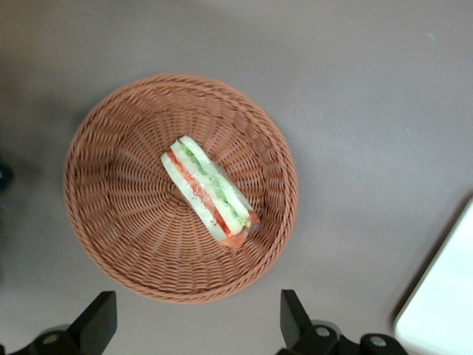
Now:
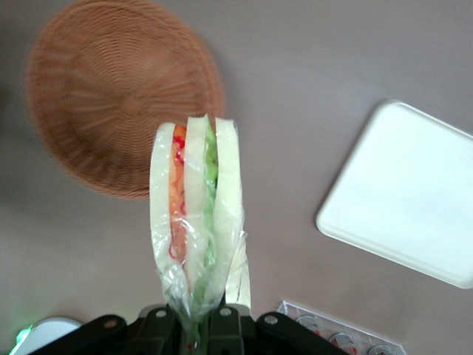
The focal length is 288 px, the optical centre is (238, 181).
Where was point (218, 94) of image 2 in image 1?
[296, 185]
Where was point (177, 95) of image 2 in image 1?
[240, 180]
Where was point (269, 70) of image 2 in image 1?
[346, 154]
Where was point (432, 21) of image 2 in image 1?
out of view
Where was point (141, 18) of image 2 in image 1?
[211, 97]
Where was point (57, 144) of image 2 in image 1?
[93, 234]
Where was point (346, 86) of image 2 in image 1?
[435, 174]
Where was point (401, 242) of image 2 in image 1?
out of view
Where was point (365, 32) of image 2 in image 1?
[459, 116]
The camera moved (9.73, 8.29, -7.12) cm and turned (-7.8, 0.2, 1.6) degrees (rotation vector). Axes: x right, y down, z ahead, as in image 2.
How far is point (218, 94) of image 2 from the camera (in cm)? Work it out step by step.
Match in image 1: (296, 185)
Lens distortion: small
With the camera's turn undone = (296, 185) rotated by (7.8, -0.2, -1.6) degrees = (295, 144)
Parallax in x = 295 - 218 = 77 px
Pixels from centre = 295 - 238 = 57 px
Depth = (focal length * move right - pixels from centre * move ahead) / parallax = (288 * 9.73 - 57 * (-7.12)) / 77 = (2802.24 - (-405.84)) / 77 = 3208.08 / 77 = 41.7 cm
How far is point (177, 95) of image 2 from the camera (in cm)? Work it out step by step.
Match in image 1: (240, 180)
Lens distortion: small
With the camera's turn undone = (240, 180) rotated by (7.8, -0.2, -1.6) degrees = (238, 140)
Parallax in x = 238 - 177 = 61 px
Pixels from centre = 238 - 238 = 0 px
Depth = (focal length * move right - pixels from centre * move ahead) / parallax = (288 * 9.73 - 0 * (-7.12)) / 61 = (2802.24 - 0) / 61 = 2802.24 / 61 = 45.9 cm
